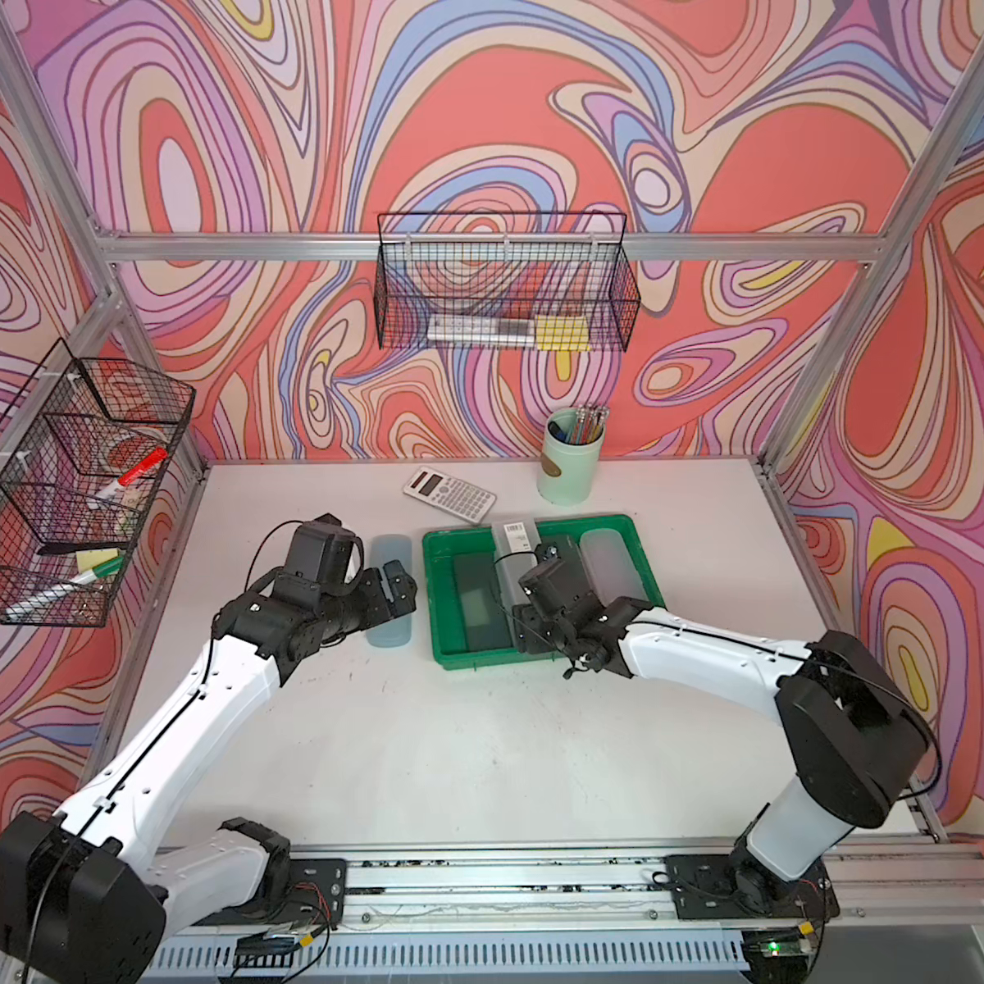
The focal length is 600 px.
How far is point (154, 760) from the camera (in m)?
0.443
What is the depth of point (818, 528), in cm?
111.6
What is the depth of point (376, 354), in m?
1.088
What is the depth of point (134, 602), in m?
1.047
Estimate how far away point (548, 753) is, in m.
0.855
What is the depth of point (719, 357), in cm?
109.6
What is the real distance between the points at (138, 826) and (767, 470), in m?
1.269
